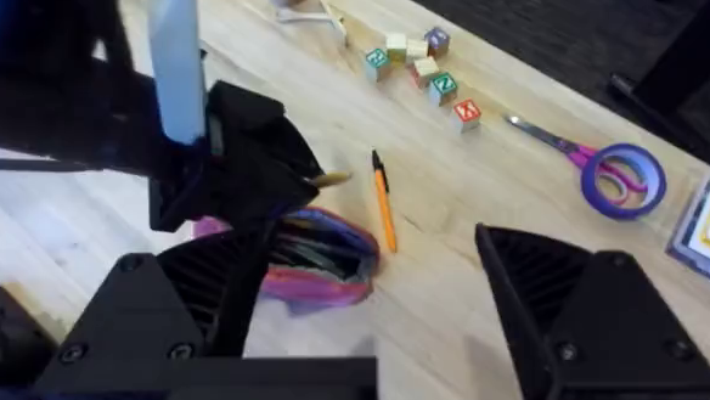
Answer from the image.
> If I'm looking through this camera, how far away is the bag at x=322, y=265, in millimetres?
523 mm
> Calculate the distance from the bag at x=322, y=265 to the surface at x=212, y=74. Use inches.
14 in
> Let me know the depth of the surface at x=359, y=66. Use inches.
27 in
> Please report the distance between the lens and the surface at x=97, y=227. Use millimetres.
600 mm
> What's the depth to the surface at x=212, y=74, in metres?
0.69 m
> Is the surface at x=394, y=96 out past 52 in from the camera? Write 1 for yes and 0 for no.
0
